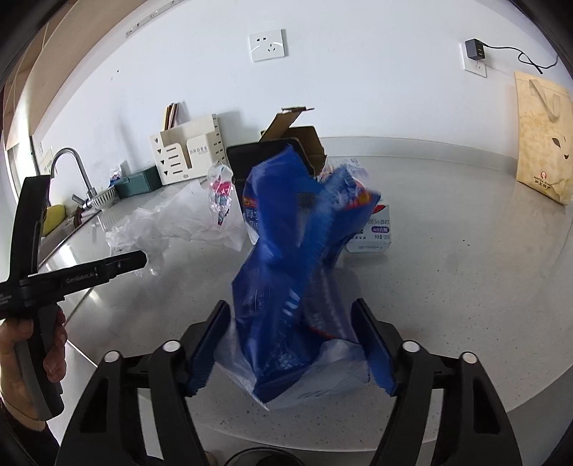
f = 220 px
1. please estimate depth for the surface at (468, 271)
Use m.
Somewhere near 0.160 meters.
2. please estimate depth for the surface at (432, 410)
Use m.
Somewhere near 0.080 meters.
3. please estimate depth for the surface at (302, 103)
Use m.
Somewhere near 0.485 meters.
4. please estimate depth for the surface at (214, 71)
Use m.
Somewhere near 0.447 meters.
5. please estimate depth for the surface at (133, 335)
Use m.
Somewhere near 0.153 meters.
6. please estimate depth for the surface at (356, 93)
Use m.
Somewhere near 0.441 meters.
